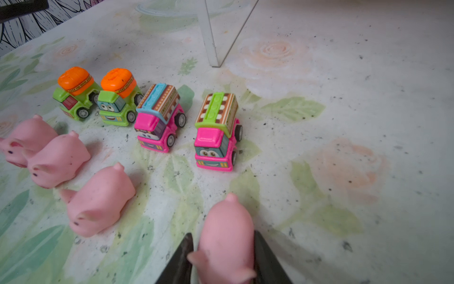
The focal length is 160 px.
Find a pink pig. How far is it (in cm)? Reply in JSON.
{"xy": [97, 203], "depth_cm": 10.6}
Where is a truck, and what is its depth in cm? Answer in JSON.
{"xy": [220, 128], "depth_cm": 10.9}
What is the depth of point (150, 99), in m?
0.132
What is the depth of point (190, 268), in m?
0.081
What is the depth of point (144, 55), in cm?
24.2
